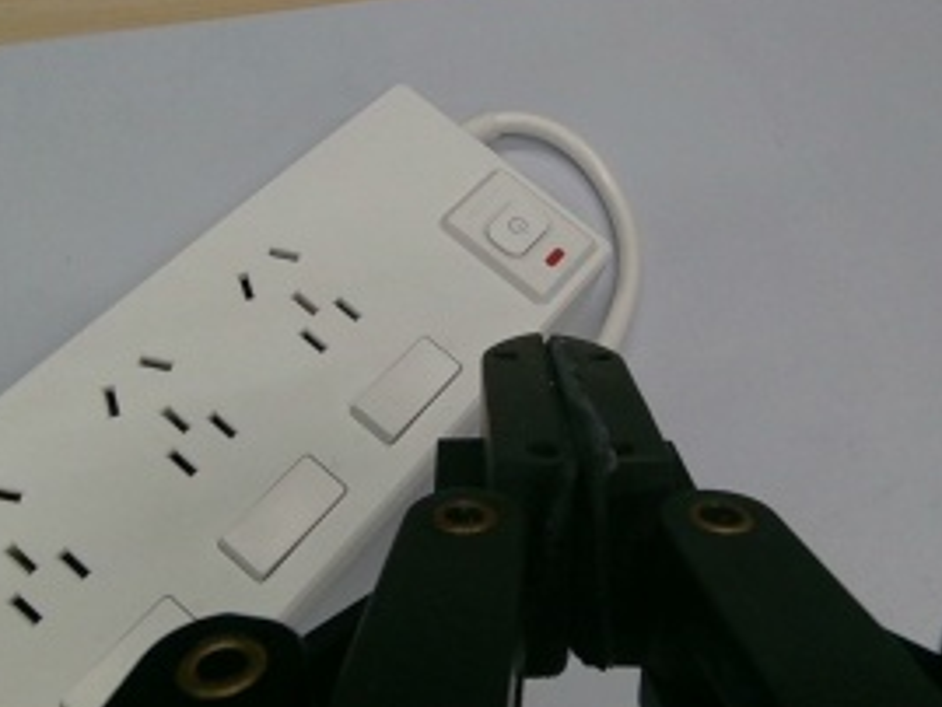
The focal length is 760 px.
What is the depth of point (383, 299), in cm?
20.4
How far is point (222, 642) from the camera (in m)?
0.06
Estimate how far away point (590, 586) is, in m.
0.08
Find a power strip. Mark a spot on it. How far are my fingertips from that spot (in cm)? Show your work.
Where the fingertips would meet: pixel (561, 409), depth ≈ 11.2 cm
Power strip: pixel (166, 488), depth ≈ 17.6 cm
Forward = object depth - fingertip depth = 17.6 - 11.2 = 6.4 cm
Right of the fingertips ≈ -8.6 cm
Down from the fingertips ≈ 1.9 cm
Total distance = sqrt(forward^2 + right^2 + down^2) = sqrt(6.4^2 + (-8.6)^2 + 1.9^2) = 10.9 cm
